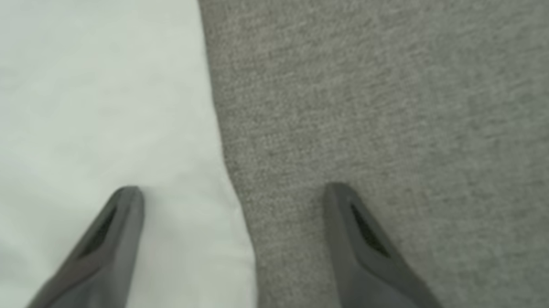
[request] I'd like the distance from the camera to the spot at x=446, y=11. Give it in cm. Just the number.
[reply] 10.0
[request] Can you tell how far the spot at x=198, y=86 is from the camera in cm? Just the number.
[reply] 10.0
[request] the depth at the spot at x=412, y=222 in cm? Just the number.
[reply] 9.3
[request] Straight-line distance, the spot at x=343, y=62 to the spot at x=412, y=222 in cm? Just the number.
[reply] 3.6
